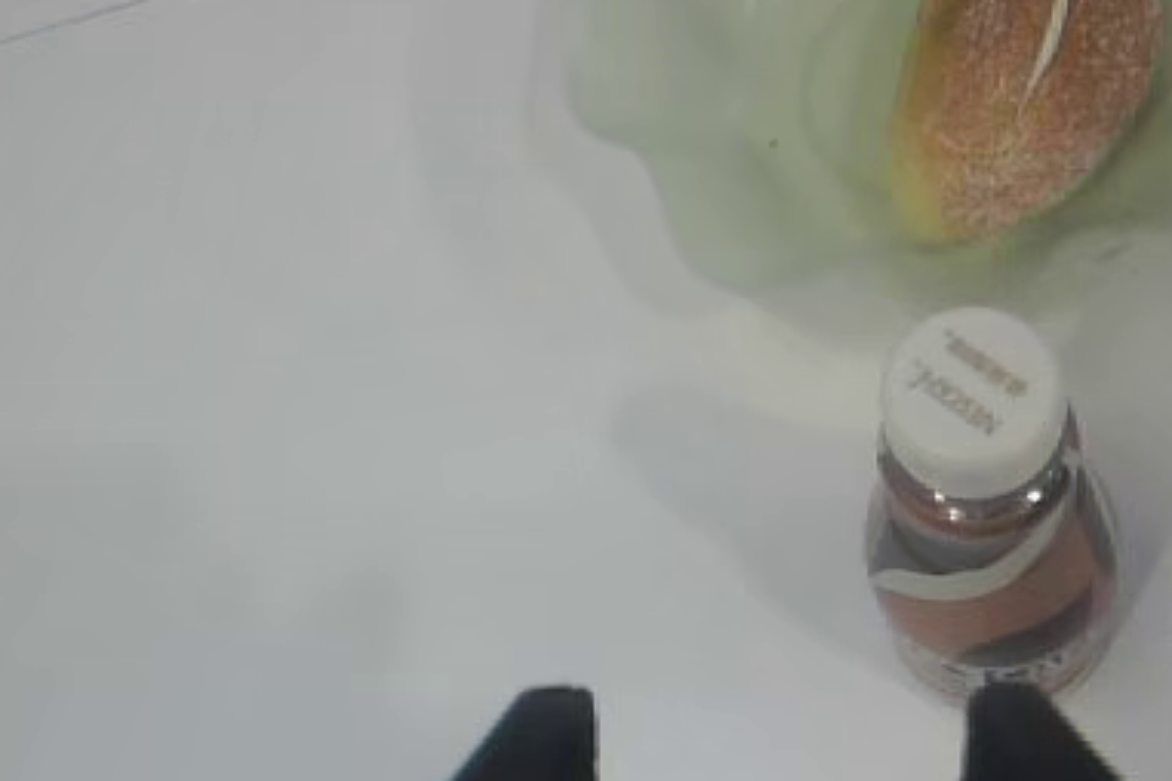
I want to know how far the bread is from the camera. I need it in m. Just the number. 0.403
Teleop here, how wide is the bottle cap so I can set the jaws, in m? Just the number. 0.031
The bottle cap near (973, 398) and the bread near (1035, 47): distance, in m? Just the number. 0.177
